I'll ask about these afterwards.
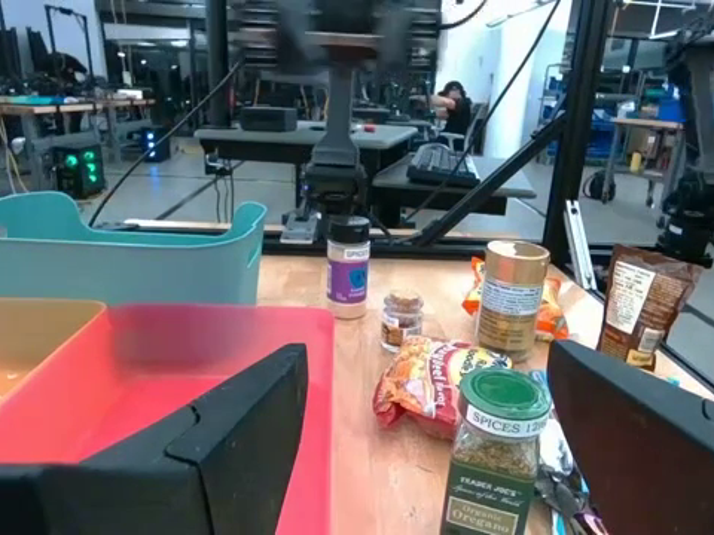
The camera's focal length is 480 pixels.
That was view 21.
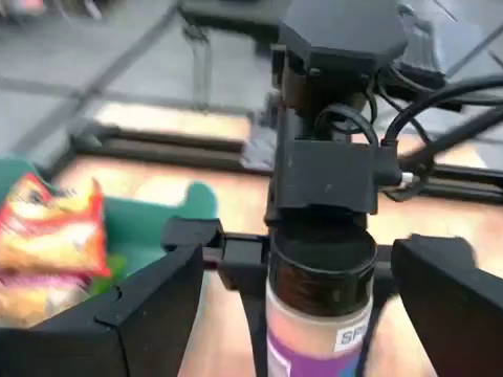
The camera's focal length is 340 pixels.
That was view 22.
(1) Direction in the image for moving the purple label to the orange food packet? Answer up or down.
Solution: up
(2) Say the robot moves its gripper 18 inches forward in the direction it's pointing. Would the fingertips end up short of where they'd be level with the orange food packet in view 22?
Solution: no
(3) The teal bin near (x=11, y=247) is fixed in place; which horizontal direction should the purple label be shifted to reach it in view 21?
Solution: left
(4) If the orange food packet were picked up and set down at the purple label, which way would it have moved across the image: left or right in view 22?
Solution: right
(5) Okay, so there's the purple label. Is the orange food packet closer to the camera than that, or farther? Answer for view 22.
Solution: farther
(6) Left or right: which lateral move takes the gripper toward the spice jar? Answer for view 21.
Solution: right
